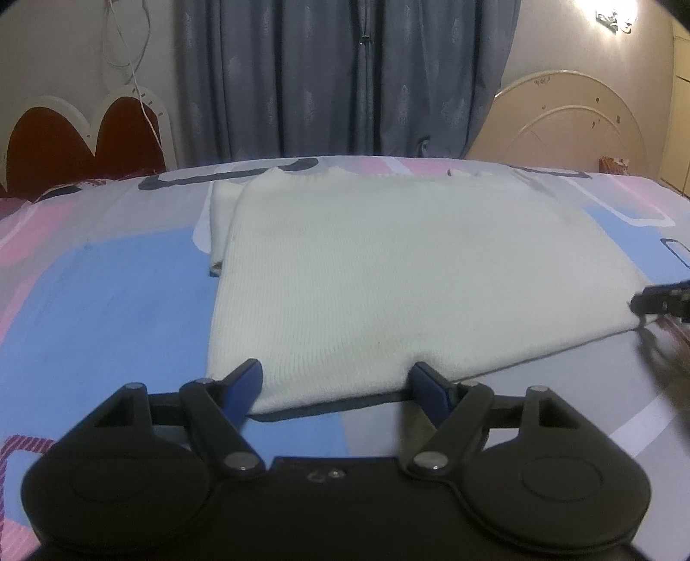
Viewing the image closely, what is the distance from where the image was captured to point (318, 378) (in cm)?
14.8

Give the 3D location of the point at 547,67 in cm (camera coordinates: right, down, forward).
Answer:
(105.8, -113.1, 102.6)

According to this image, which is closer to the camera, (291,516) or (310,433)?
(291,516)

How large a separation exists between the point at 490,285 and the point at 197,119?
1.217 m

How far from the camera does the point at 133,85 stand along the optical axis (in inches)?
35.18

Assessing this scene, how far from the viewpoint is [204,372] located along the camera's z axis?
152mm

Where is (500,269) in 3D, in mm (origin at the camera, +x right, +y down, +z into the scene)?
(124, -18, 218)

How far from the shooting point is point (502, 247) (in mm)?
241

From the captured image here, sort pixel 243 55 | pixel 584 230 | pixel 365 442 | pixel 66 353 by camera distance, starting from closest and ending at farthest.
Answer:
1. pixel 365 442
2. pixel 66 353
3. pixel 584 230
4. pixel 243 55

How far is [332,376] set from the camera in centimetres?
14.9

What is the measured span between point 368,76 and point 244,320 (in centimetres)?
122.5

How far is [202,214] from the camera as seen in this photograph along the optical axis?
0.952 ft

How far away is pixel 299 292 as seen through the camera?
7.62 inches

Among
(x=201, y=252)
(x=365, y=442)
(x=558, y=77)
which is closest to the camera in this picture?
(x=365, y=442)

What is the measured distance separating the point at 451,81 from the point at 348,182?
1.104 metres

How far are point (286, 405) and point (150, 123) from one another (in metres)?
1.328

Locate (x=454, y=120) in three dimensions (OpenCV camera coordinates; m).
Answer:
(0.485, -0.706, 1.107)

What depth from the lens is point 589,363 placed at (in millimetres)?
149

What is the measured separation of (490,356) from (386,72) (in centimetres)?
122.3

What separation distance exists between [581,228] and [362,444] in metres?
0.326

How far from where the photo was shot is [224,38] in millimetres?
814

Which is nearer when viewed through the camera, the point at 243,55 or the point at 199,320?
the point at 199,320
